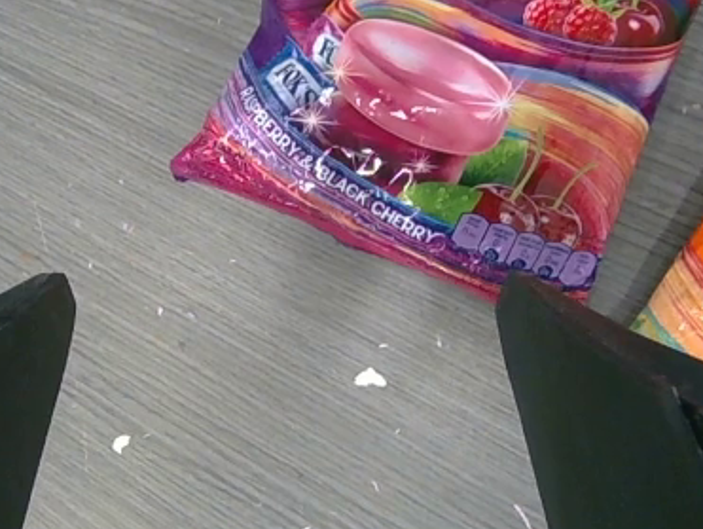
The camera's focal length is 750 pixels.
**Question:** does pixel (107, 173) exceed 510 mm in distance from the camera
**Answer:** no

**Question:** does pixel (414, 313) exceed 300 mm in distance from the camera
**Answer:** no

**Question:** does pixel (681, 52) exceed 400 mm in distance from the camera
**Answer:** no

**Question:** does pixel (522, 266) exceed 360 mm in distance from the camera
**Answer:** no

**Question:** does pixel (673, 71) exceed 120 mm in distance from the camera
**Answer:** yes

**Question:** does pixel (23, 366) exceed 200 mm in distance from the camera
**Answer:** no

